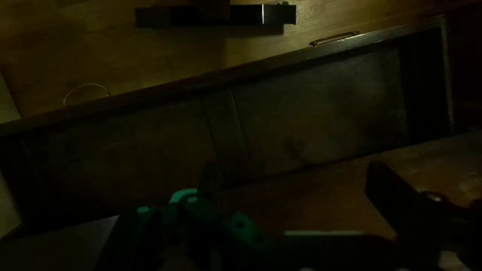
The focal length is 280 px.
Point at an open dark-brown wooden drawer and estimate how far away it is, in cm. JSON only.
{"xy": [320, 103], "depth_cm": 61.7}
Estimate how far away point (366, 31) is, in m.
1.235
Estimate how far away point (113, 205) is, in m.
0.635
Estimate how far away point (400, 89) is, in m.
0.624
